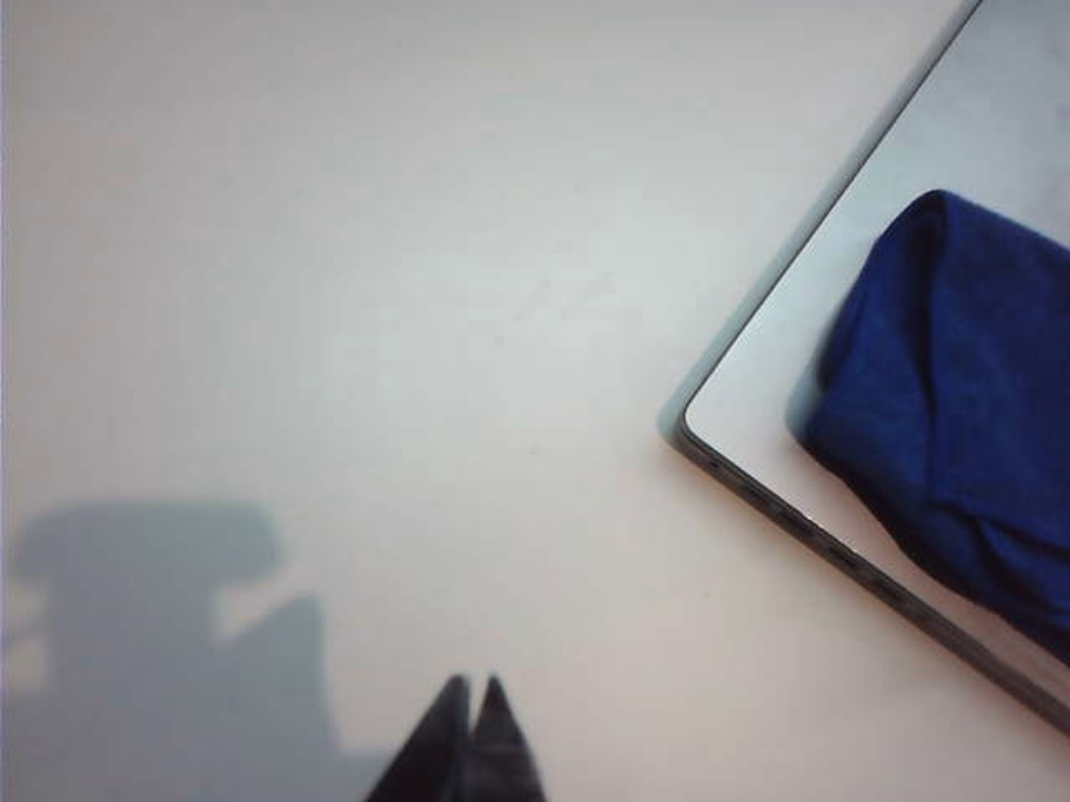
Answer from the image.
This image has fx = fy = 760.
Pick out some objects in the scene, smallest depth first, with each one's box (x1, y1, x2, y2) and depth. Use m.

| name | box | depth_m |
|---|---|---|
| blue folded cloth | [804, 190, 1070, 663] | 0.286 |
| white board | [684, 0, 1070, 727] | 0.356 |

